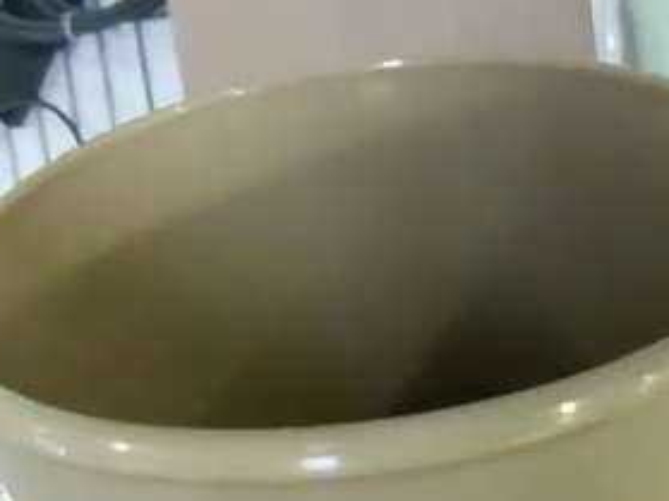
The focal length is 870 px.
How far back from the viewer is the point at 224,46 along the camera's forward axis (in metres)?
0.379

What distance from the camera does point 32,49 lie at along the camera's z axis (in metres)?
0.566

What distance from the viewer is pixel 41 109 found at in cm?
57.9

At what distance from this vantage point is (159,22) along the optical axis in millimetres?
544

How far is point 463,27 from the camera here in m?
0.344

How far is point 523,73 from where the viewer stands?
114mm

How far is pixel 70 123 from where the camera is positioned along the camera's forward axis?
571 millimetres

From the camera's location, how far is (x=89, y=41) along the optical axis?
1.850 feet
